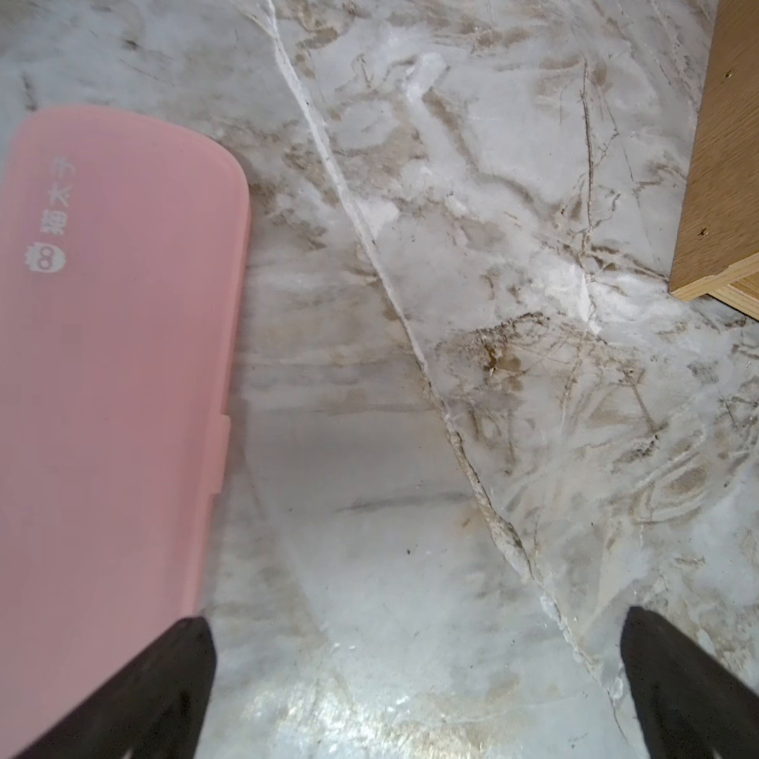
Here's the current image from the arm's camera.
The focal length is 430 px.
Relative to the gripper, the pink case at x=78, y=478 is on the left.
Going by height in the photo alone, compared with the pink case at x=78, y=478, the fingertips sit lower.
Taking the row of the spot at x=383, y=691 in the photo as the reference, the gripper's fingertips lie above it.
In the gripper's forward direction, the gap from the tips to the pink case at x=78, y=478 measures 5.6cm.
